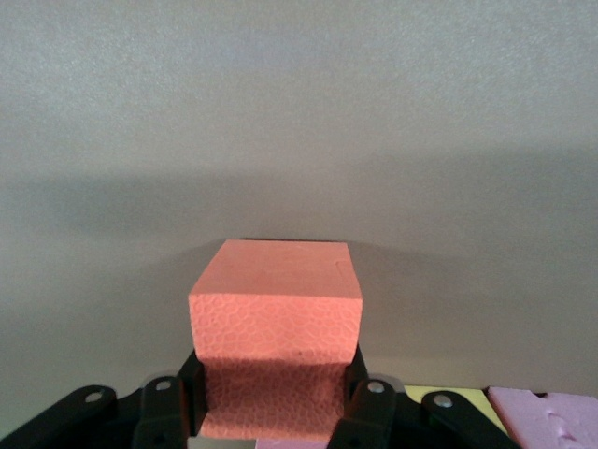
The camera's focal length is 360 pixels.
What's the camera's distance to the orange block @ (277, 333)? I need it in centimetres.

12.5 cm, roughly.

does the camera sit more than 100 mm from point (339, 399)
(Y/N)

Y.

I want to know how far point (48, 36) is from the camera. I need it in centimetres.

Somewhere near 16.4 cm.

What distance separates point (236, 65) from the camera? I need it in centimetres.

Close to 16.3 cm.

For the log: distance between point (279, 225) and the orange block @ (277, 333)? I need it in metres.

~0.070 m

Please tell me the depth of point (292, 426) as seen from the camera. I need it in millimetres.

Depth: 135 mm.

